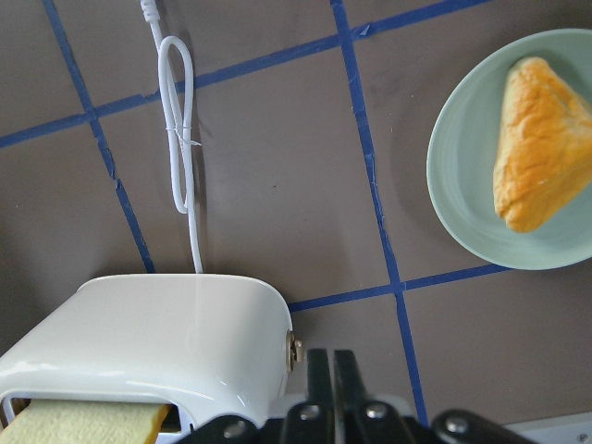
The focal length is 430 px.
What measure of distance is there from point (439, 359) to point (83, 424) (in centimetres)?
33.5

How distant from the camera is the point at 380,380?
0.466 metres

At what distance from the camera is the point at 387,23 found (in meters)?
0.359

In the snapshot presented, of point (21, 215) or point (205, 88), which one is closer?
point (205, 88)

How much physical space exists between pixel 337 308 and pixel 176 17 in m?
0.313

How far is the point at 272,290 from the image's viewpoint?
1.346 ft

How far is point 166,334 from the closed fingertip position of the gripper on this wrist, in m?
0.212

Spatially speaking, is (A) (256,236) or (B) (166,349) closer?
(B) (166,349)

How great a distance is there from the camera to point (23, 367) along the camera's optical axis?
0.312 metres

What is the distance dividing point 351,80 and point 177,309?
24.9cm

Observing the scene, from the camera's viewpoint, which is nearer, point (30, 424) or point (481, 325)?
point (30, 424)

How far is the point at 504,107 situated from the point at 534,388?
0.974 ft

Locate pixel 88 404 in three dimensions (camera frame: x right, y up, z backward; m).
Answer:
(-0.155, -0.135, -0.318)

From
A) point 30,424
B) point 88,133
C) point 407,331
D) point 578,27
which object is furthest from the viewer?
point 407,331

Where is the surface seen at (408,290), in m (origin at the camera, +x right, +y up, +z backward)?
(0.111, -0.069, -0.431)

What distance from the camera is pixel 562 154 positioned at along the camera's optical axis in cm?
32.9

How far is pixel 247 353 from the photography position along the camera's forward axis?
0.321 metres

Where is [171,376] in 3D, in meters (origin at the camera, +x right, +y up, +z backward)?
(-0.087, -0.106, -0.297)

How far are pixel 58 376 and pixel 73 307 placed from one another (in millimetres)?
89

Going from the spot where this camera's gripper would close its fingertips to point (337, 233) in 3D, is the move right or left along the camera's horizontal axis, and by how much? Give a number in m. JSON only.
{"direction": "right", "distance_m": 0.027}

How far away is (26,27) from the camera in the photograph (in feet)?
1.272

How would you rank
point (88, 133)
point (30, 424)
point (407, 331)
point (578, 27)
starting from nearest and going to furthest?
point (30, 424), point (578, 27), point (88, 133), point (407, 331)

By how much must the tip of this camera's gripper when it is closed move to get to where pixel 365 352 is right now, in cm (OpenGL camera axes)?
(6.0, -8.1, -29.7)

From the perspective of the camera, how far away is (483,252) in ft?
1.269

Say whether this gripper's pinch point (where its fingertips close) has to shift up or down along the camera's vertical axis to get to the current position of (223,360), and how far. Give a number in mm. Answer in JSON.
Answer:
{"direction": "down", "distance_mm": 41}

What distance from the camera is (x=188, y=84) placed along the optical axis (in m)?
0.386

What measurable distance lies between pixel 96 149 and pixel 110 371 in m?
0.220
